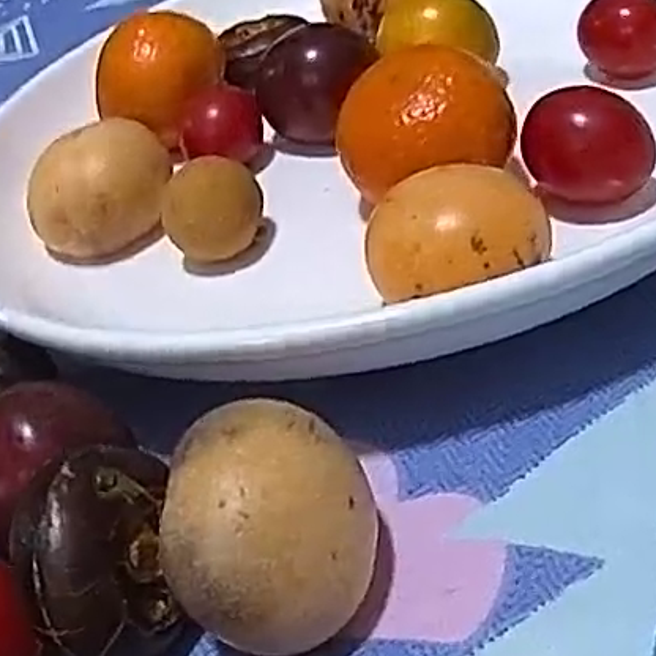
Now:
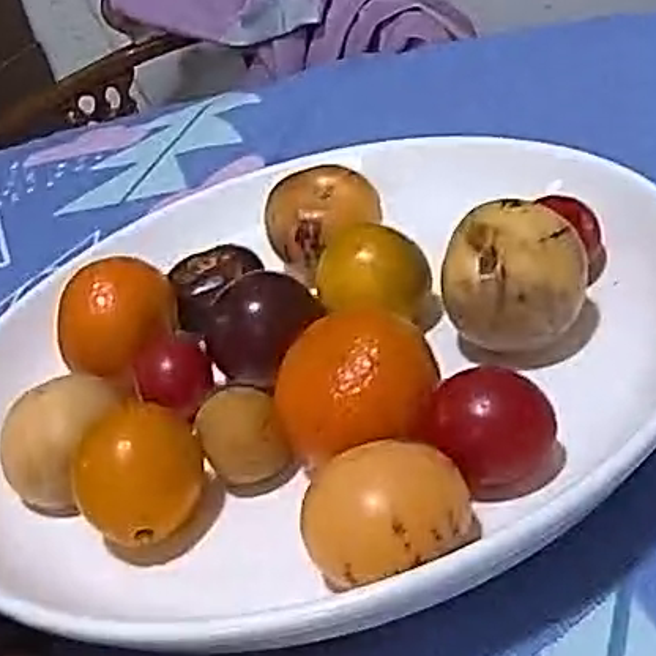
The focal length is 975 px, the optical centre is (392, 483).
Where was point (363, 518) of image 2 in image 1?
[436, 236]
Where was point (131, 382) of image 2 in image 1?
[172, 135]
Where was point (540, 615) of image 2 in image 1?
[624, 359]
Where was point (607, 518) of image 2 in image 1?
out of view
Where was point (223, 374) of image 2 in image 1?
[272, 126]
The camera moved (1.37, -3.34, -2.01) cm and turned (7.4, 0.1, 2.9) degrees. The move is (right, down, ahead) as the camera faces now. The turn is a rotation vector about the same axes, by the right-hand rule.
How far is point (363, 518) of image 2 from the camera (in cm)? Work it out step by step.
Match in image 1: (436, 236)
Lens distortion: small
Without the rotation = (436, 236) rotated by (-7.4, -0.1, -2.9) degrees = (424, 365)
Shift in y = 365 - 518 = -153 px
Pixels from centre = 365 - 483 = -118 px
Depth = (focal length * move down - pixels from centre * move ahead) / shift = (975 * (-3.34) - (-118) * (-2.01)) / (-153) = (-3256.5 - 237.18) / (-153) = -3493.68 / (-153) = 22.8 cm
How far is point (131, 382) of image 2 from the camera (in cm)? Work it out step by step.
Match in image 1: (172, 135)
Lens distortion: too large to triangulate
Depth: about 31.6 cm
